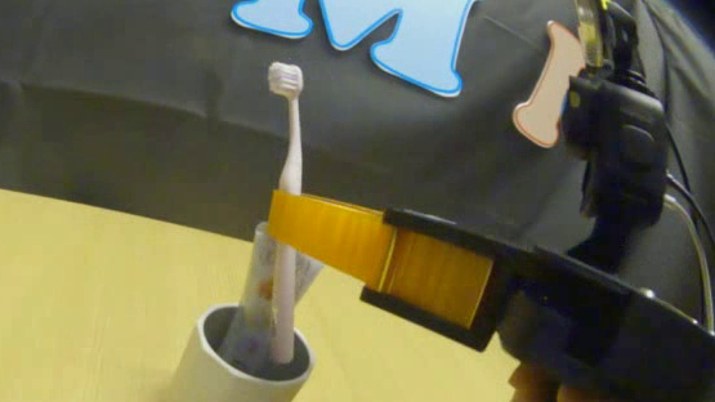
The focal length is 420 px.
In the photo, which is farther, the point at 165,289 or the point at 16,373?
the point at 165,289

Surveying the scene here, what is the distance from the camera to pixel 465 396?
501 millimetres

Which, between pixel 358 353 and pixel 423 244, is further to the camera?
pixel 358 353

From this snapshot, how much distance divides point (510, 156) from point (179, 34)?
59.5cm

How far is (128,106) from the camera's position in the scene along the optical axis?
0.509 metres

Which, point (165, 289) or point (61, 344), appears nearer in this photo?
point (61, 344)

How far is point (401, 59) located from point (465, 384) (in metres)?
0.544

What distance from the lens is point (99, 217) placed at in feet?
1.624

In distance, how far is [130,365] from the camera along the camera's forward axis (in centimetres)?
26.4

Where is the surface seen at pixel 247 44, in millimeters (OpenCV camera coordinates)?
(-130, -263, 552)

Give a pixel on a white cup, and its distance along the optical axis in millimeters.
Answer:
(219, 400), 192 millimeters

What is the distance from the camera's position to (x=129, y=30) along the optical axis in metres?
0.483

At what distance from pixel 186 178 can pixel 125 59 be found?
0.222m

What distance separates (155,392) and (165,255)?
0.824ft

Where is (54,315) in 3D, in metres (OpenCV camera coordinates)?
(-0.257, 0.104, 0.270)

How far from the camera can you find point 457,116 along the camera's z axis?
70.6 cm

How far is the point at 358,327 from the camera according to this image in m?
0.529

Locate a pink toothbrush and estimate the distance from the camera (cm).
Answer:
(285, 304), 18.2 cm

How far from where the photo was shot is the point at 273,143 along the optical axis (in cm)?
60.1
